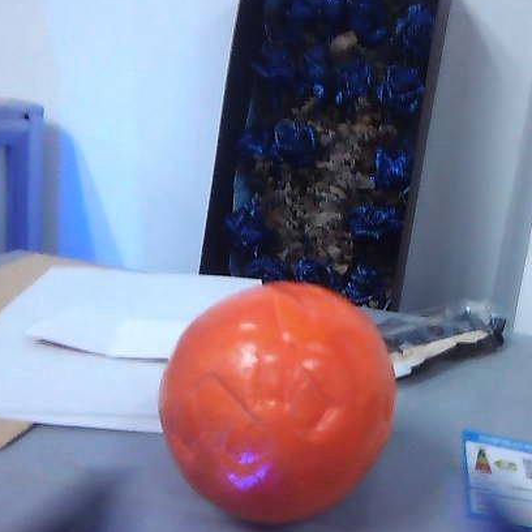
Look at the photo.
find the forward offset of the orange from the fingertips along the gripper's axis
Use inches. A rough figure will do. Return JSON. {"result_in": 2}
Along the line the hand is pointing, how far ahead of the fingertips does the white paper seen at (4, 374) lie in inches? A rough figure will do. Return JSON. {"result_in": 5}
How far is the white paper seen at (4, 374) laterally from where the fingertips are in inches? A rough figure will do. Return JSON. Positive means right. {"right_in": -6}
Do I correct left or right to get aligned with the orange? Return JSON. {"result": "left"}
